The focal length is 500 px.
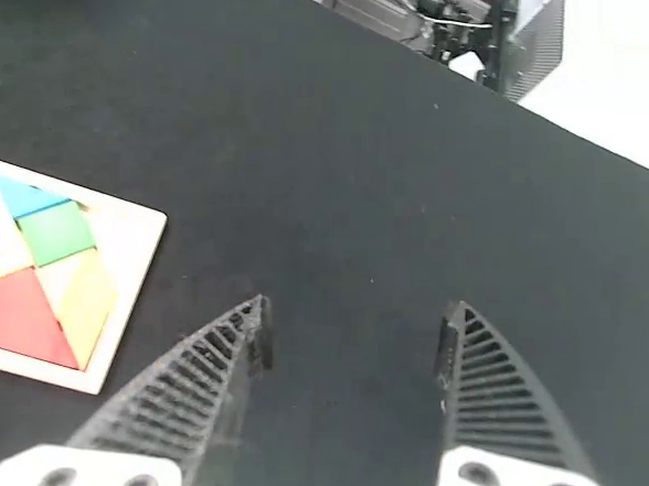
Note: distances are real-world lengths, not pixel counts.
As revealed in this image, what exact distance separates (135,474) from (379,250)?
318 mm

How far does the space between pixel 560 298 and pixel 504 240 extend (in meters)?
0.06

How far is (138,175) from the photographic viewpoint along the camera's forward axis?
0.35 m

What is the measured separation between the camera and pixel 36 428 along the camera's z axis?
0.926 ft

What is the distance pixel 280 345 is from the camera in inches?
13.26

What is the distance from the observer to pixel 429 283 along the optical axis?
38.6cm

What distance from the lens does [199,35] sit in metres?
0.41

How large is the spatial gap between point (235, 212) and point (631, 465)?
0.35 m

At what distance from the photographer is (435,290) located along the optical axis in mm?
386

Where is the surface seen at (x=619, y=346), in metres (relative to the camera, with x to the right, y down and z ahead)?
(0.239, 0.084, 0.417)

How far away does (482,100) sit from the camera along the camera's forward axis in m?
0.47

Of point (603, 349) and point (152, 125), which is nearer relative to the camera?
point (152, 125)

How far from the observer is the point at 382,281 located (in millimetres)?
375

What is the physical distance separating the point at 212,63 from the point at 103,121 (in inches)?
3.95

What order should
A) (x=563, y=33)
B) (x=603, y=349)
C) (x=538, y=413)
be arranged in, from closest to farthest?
(x=538, y=413)
(x=603, y=349)
(x=563, y=33)

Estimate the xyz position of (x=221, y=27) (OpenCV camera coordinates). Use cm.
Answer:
(-8.7, -18.2, 41.6)

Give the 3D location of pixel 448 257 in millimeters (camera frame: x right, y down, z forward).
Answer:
(98, 11, 399)

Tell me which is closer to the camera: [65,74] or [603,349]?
[65,74]

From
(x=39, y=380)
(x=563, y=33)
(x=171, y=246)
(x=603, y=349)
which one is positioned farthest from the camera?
(x=563, y=33)

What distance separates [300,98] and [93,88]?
159mm

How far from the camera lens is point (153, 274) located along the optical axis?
12.94 inches

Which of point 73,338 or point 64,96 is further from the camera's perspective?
point 64,96

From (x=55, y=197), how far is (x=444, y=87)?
340mm
